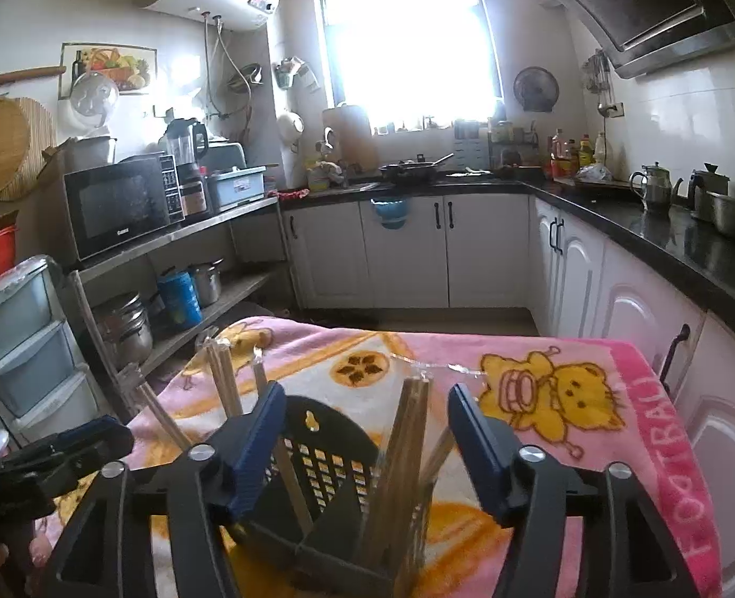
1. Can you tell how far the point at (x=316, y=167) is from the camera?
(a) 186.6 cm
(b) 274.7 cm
(a) 186.6 cm
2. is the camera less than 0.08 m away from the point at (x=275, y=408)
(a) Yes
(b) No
(b) No
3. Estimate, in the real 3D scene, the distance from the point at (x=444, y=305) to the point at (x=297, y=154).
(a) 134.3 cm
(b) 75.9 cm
(a) 134.3 cm
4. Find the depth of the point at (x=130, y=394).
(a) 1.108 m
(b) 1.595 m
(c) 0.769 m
(c) 0.769 m
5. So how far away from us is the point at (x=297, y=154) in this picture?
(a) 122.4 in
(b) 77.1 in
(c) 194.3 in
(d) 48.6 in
(b) 77.1 in
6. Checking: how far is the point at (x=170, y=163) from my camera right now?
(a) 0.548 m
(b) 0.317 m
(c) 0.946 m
(c) 0.946 m
